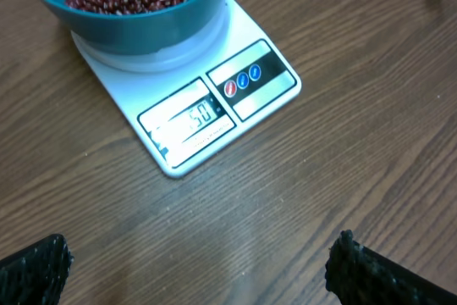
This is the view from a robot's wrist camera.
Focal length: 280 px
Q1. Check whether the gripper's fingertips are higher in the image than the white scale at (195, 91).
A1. No.

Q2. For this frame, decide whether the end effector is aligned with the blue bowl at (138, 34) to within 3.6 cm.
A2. no

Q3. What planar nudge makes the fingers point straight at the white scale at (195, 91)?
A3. Go 0.8 cm left and 1.4 cm up.

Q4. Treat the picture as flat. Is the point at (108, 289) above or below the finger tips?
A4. In the picture, the point at (108, 289) is below the finger tips.

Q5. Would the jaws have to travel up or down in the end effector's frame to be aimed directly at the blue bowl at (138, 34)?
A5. Shift up.

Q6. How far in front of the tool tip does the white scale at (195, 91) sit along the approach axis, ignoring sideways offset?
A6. Something like 17.1 cm.

